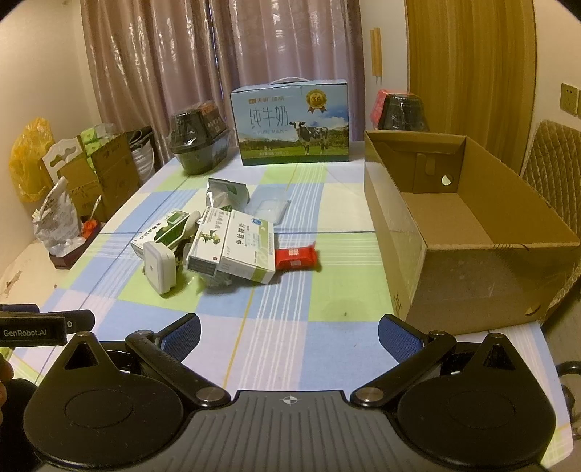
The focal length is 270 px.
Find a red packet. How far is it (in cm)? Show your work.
Location: (295, 257)
Edges: (275, 262), (318, 255)
Size in the image = √((318 - 275)² + (262 - 255)²) = 44 px
Physical size ≈ 5.8 cm
Depth = focal length × physical size / size in the image = 270 × 5.8 / 44 = 35.6 cm
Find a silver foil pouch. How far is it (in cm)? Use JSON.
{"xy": [227, 191], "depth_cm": 48.1}
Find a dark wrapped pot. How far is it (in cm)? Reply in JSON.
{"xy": [198, 143], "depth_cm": 60.5}
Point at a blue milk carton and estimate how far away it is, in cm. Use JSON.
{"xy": [292, 123], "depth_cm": 59.0}
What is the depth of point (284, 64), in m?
1.274
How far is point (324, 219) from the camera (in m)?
0.463
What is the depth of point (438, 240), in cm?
39.0
